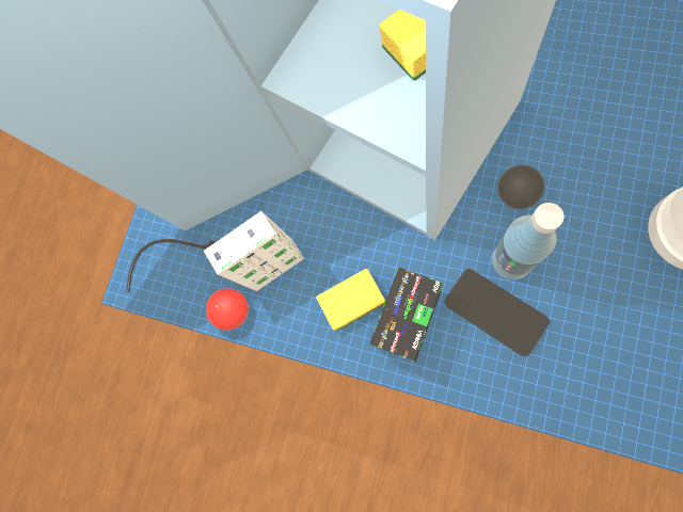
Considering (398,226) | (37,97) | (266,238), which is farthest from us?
(398,226)

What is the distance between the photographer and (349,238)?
79.5cm

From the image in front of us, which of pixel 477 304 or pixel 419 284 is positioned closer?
pixel 419 284

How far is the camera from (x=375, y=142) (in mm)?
534

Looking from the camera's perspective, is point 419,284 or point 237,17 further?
point 419,284

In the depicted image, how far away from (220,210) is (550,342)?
0.57 meters

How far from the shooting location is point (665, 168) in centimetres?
73.4

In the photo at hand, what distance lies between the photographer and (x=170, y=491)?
1.45 m

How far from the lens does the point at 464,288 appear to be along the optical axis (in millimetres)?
738

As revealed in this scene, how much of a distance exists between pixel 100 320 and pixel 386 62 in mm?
1426

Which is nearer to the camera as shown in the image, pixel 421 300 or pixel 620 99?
pixel 421 300

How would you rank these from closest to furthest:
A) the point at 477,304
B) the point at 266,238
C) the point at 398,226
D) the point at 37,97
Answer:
the point at 37,97 < the point at 266,238 < the point at 477,304 < the point at 398,226

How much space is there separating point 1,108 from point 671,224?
2.702 feet

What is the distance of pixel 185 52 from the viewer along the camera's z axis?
0.49 meters

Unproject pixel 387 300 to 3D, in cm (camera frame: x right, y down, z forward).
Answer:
(6.6, 6.3, 68.6)

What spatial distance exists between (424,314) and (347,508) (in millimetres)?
932

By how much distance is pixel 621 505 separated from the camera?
1247 millimetres

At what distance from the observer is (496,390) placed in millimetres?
707

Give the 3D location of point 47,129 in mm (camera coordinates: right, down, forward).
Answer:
(-307, -132, 505)

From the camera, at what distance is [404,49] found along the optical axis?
1.667 ft

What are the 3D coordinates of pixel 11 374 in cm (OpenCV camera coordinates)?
(-110.7, 39.9, 162.3)

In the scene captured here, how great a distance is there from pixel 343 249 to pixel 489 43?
0.45 meters

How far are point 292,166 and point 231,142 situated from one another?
0.15 metres
